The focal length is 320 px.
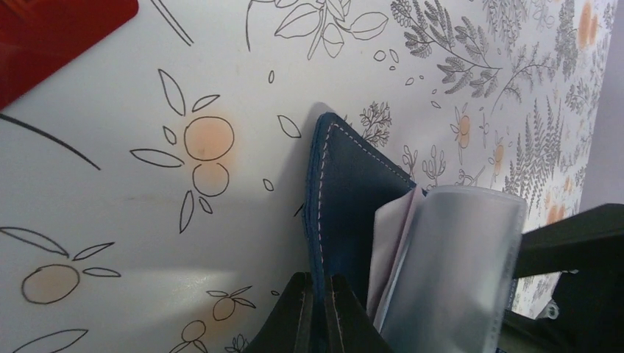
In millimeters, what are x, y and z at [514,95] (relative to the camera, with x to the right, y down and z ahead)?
(133, -53, 208)

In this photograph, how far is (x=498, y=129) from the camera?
19.8cm

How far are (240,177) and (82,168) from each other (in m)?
0.04

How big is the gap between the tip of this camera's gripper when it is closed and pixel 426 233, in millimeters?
38

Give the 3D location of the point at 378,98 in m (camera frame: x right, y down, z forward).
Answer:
(0.024, -0.028, 0.117)

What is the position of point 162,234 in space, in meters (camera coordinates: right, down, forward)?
(-0.035, 0.014, 0.073)

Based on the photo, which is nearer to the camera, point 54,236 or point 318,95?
point 54,236

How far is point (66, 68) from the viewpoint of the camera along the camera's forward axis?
57mm

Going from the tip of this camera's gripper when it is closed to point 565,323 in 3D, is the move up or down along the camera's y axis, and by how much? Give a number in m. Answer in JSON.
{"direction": "down", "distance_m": 0.020}

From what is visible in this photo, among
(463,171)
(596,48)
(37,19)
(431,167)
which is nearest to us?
(37,19)

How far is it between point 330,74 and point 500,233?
6.9 cm

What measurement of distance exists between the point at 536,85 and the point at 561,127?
0.10m

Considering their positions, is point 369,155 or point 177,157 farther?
point 369,155

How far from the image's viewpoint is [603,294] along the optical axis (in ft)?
0.35

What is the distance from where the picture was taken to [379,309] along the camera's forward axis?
10.5 centimetres

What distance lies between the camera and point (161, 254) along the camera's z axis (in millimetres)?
74

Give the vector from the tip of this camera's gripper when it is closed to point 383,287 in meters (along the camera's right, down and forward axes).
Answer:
(0.022, 0.004, 0.013)

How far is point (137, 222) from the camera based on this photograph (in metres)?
0.07

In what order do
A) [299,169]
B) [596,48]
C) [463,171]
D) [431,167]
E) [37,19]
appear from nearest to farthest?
[37,19] < [299,169] < [431,167] < [463,171] < [596,48]

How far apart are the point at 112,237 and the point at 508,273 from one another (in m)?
0.11

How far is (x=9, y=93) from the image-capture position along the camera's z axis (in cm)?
5.3

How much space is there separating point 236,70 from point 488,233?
0.270 ft

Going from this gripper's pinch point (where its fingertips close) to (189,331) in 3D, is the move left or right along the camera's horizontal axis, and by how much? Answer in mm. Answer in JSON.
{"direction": "left", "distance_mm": 34}

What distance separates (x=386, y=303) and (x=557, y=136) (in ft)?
0.95

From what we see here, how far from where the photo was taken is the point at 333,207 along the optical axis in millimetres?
105

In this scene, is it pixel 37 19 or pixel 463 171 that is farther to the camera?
pixel 463 171

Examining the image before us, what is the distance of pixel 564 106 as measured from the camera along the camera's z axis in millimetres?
295
